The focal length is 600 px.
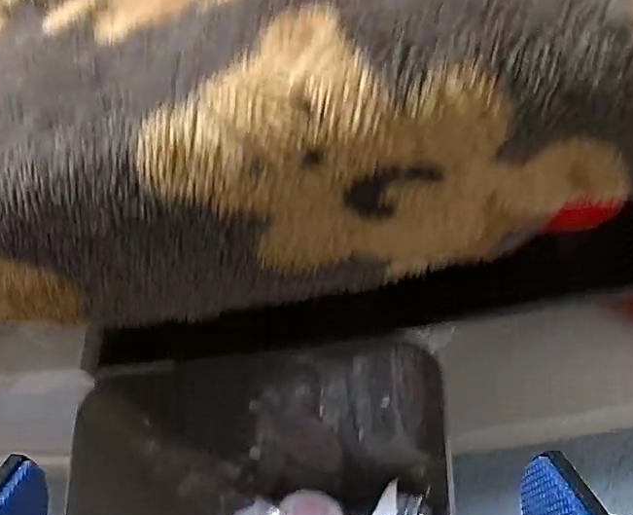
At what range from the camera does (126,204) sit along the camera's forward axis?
0.564 ft

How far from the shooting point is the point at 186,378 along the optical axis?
30.7 centimetres

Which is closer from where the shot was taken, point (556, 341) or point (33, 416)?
point (556, 341)

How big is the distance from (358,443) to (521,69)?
355 mm

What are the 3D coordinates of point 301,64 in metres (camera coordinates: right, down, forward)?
(-0.003, -0.050, 0.150)

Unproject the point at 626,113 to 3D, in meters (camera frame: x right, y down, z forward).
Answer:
(0.085, -0.040, 0.145)

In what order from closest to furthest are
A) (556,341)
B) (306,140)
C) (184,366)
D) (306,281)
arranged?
(306,140) < (306,281) < (184,366) < (556,341)

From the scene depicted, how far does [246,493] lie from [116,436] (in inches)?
6.43

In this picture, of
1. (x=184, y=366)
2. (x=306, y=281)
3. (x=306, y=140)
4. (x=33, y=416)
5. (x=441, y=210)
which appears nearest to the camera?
(x=306, y=140)

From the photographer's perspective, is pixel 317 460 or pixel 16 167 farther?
pixel 317 460

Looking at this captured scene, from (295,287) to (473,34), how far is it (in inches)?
4.42

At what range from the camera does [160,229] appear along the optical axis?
18.3 cm

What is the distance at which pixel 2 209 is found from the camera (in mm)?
173

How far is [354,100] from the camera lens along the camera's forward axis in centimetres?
14.8

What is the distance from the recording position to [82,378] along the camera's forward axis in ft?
1.111

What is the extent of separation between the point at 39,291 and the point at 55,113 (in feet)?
0.241

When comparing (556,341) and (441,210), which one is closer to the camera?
(441,210)

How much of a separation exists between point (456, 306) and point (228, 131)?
6.96 inches

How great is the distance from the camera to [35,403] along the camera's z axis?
1.237ft

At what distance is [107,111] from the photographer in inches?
6.50

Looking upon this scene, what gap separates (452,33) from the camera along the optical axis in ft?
0.465

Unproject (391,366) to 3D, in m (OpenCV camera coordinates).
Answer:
(0.035, 0.051, 0.277)

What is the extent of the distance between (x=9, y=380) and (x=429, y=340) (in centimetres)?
26.1
